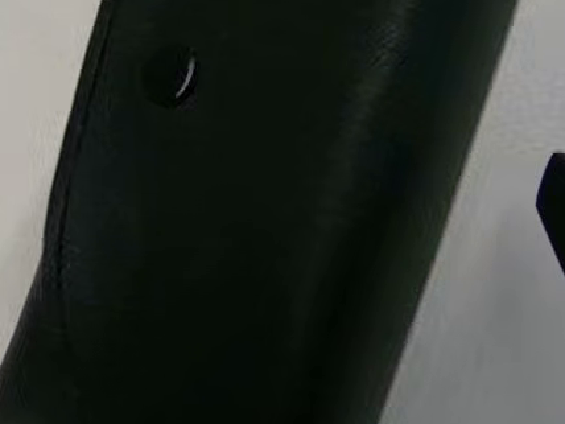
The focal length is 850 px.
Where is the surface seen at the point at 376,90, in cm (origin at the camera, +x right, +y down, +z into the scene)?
(1.4, -1.8, 13.3)

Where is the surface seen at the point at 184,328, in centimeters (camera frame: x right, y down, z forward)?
(-1.6, 1.8, 13.3)

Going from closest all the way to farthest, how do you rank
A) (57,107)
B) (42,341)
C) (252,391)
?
(252,391) → (42,341) → (57,107)

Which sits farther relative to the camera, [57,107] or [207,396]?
[57,107]

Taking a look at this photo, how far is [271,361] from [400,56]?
0.05 metres

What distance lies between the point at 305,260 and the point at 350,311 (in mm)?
11

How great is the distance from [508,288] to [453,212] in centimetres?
1.8

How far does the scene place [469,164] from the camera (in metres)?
0.17

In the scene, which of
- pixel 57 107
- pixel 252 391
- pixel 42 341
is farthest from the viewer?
pixel 57 107

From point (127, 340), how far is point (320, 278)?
3.2cm

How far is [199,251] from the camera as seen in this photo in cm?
13.4

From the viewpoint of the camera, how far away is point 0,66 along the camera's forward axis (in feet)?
0.60

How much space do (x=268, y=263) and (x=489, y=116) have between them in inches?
2.53

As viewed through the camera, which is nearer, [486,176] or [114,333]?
[114,333]

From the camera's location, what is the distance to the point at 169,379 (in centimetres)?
13.3

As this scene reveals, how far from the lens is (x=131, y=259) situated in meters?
0.14

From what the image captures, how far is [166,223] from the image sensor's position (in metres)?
0.14

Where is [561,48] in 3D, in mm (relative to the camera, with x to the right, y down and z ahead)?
(53, -31, 172)

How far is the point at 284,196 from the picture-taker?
133 mm

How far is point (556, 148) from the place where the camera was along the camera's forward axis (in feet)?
0.56

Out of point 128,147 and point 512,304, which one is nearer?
point 128,147

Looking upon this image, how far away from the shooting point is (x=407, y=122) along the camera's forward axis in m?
0.13
